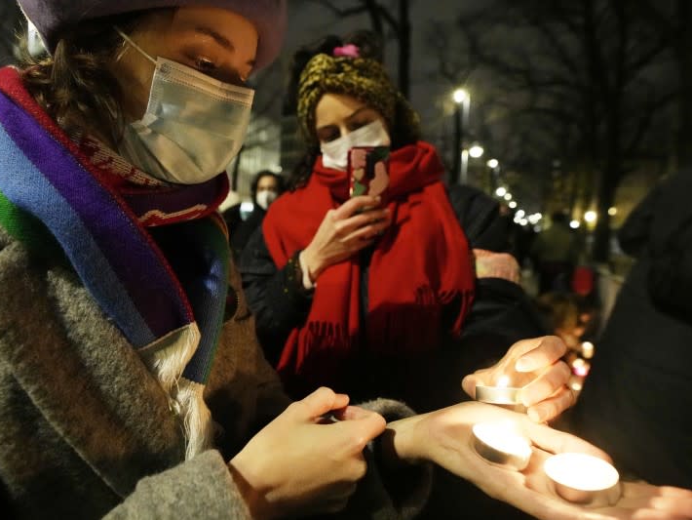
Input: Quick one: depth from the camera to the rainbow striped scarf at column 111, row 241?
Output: 757 mm
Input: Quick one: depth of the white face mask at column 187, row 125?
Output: 873 mm
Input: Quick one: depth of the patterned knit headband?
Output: 1219 mm
